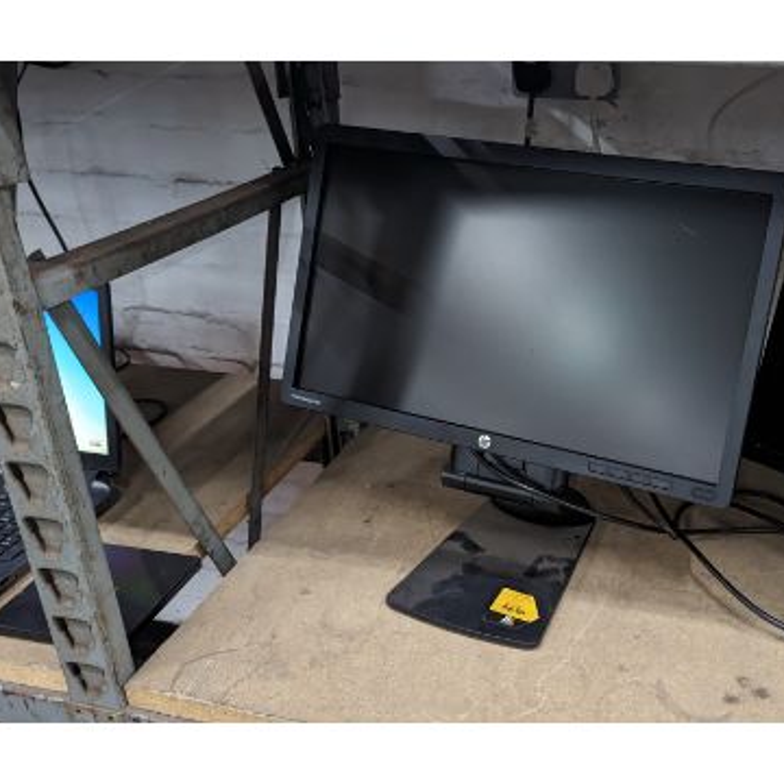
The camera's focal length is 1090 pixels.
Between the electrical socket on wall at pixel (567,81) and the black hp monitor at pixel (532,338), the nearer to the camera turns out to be the black hp monitor.
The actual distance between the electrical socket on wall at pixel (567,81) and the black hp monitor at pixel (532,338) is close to 410mm.
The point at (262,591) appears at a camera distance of 1108mm.
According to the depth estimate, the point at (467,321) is 1129mm from the camera.
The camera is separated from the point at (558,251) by 1094mm.
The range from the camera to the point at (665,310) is 1066mm.
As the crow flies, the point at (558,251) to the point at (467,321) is 121mm.
